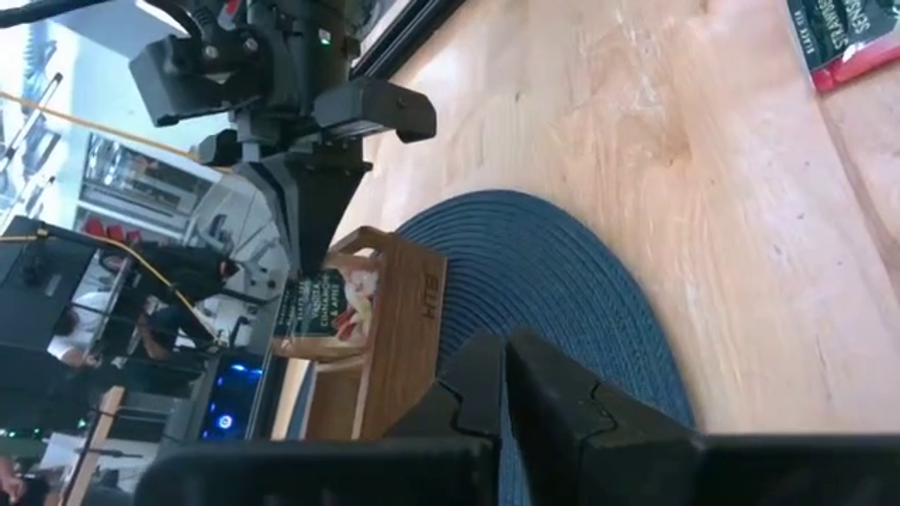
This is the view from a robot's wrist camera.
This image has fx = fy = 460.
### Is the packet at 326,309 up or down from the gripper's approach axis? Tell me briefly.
You'd move down.

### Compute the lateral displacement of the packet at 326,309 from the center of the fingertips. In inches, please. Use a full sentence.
Measured left/right from the fingertips, the packet at 326,309 sits 3.6 in to the left.

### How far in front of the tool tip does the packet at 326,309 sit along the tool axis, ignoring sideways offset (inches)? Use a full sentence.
Counting only the direction the gripper points, the packet at 326,309 is ahead of the jaw tips by 6.6 in.

